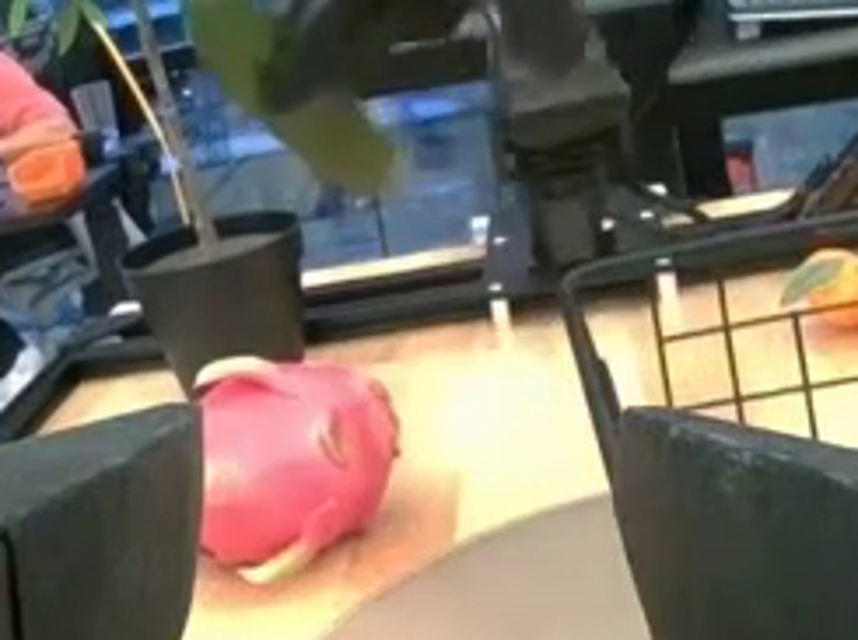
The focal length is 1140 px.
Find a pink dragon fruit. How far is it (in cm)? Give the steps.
Location: (299, 424)
Endpoints: (296, 364), (301, 563)
Size in pixels = sqrt((301 - 296)^2 + (563 - 364)^2) = 199 px
True size ≈ 9.2 cm
Distance = focal length * true size / size in pixels = 1140 * 9.2 / 199 = 52.7 cm
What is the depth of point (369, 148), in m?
0.47
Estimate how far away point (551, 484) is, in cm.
57.2
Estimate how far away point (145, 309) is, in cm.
78.0
